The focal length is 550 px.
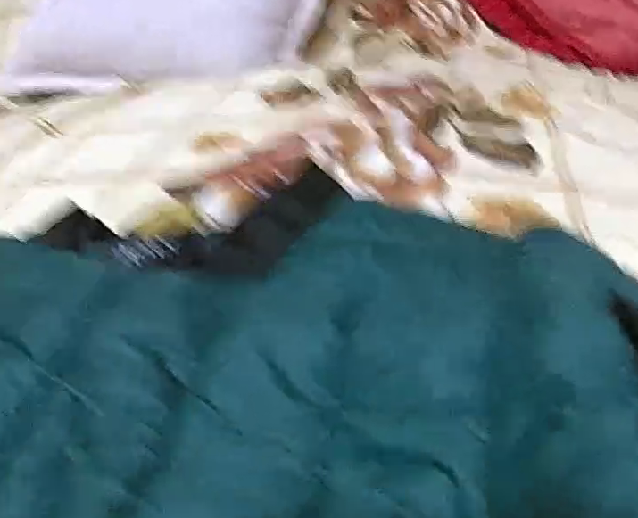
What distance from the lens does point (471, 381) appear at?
151mm

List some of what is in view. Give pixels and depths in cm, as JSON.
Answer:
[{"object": "jacket", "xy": [244, 410], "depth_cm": 15.1}]

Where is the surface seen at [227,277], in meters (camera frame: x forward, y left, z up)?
(0.208, 0.035, -0.007)

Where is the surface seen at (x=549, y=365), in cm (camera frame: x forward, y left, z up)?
(14.1, -6.4, -2.7)

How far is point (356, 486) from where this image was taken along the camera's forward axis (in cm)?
13.5

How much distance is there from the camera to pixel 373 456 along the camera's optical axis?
0.457 ft

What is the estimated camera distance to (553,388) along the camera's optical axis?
13.5 cm

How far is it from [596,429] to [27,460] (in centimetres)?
15.6

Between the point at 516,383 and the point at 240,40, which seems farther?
the point at 240,40

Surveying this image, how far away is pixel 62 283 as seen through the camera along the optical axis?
0.197 m

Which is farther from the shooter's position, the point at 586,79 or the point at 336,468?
the point at 586,79

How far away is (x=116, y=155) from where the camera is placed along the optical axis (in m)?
0.428

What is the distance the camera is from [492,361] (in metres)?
0.155

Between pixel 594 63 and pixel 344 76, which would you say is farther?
pixel 594 63

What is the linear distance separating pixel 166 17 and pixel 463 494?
626 mm

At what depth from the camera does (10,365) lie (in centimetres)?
16.2

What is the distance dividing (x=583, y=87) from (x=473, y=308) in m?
0.592

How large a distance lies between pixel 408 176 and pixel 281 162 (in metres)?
0.086
